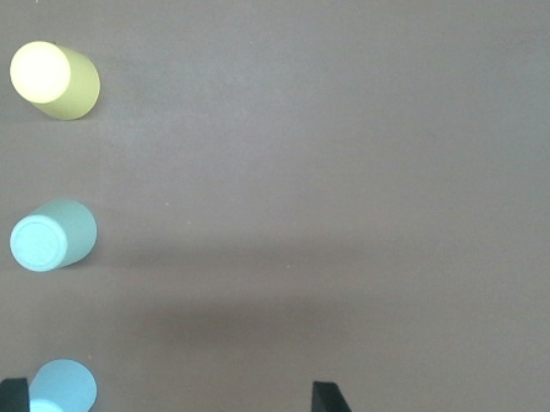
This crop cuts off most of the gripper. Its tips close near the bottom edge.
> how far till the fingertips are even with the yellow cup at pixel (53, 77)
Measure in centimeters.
About 30.0 centimeters along the axis.
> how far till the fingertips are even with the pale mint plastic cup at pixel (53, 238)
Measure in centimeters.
About 30.1 centimeters along the axis.
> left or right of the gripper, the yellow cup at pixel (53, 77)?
Left, as far as I can tell.
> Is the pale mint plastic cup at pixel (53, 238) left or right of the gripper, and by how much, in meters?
0.134 meters to the left to line up with the pale mint plastic cup at pixel (53, 238).
